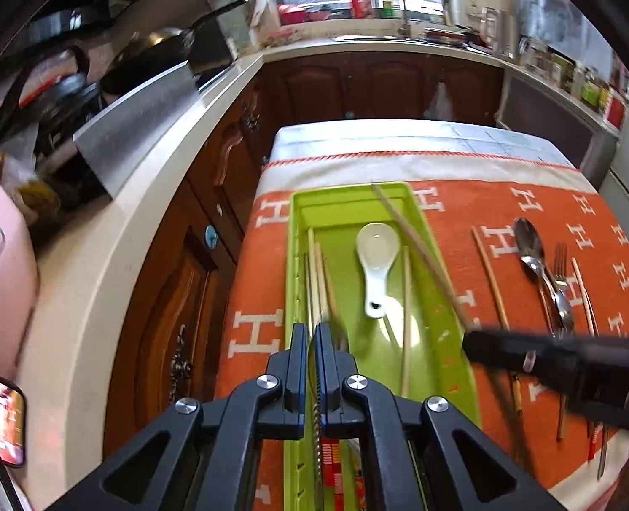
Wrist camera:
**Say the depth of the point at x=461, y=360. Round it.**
14cm.

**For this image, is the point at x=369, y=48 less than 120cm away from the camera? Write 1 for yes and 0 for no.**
1

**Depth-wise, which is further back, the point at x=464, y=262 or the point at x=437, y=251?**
The point at x=464, y=262.

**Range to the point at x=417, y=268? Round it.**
22cm.

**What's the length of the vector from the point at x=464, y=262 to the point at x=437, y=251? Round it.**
7cm.

